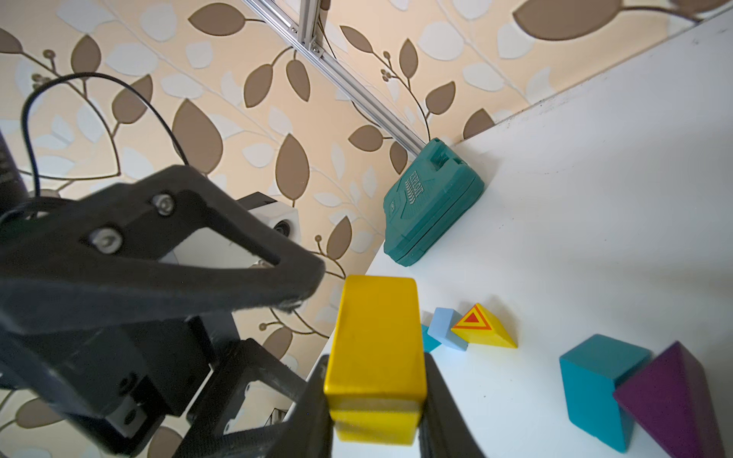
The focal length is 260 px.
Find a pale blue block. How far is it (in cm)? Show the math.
Location: (448, 329)
Edge pixels: (444, 345), (457, 312)
Size in pixels = √((457 − 444)² + (345 − 312)²) = 35 px
Physical size ≈ 3.5 cm
Depth = focal length × physical size ÷ size in pixels = 260 × 3.5 ÷ 35 = 26.0 cm
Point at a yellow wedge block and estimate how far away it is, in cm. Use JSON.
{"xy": [377, 329], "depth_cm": 8.6}
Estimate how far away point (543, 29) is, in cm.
34.7
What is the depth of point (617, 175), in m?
0.228
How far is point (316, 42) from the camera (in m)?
0.646
